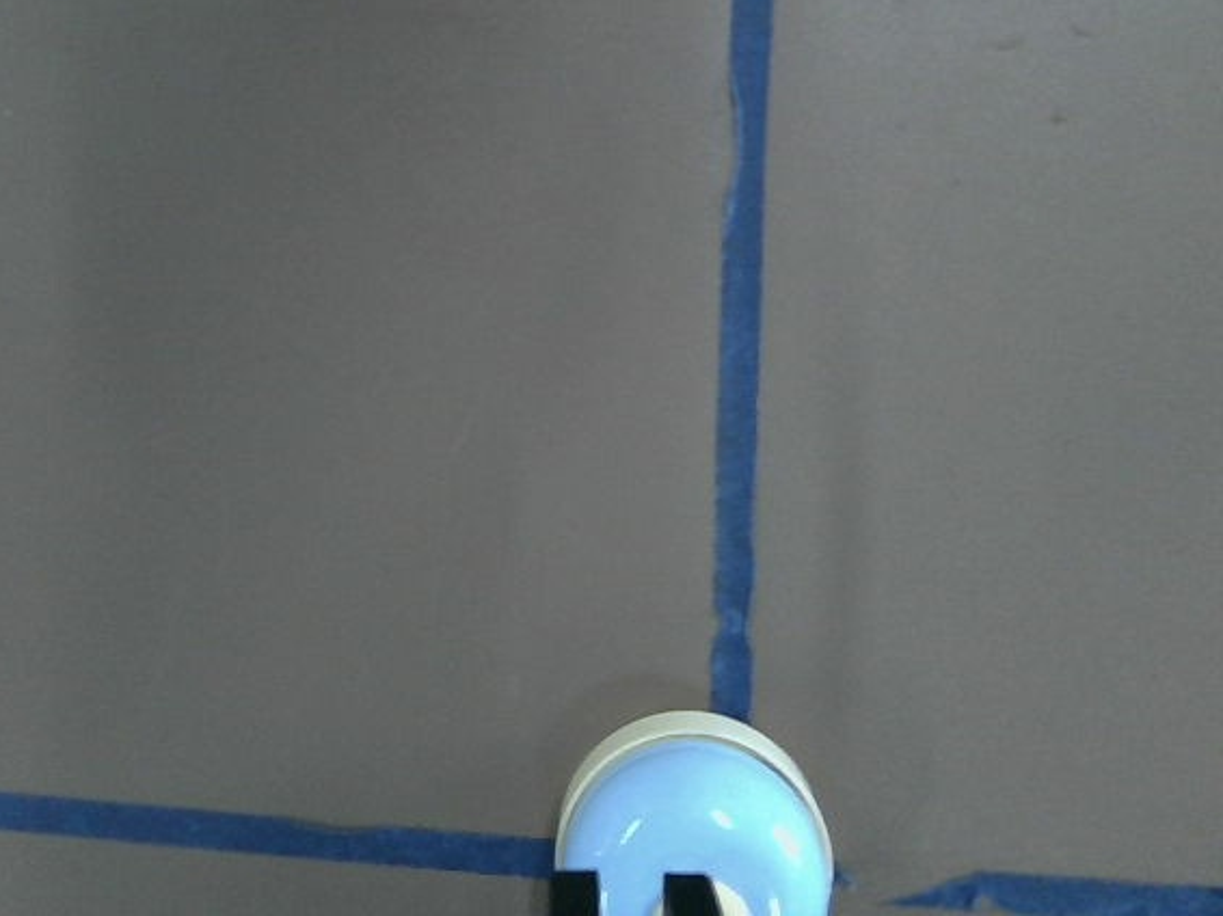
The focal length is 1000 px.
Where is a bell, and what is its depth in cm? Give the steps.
Position in the image: (690, 834)
Edges: (560, 813), (822, 813)
Apparent size = 822 - 560 = 262 px
Actual size ≈ 5.9 cm
Depth = focal length × actual size / apparent size = 1000 × 5.9 / 262 = 22.5 cm
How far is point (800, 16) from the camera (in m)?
0.248
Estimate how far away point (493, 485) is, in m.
0.254
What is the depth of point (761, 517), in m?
0.247
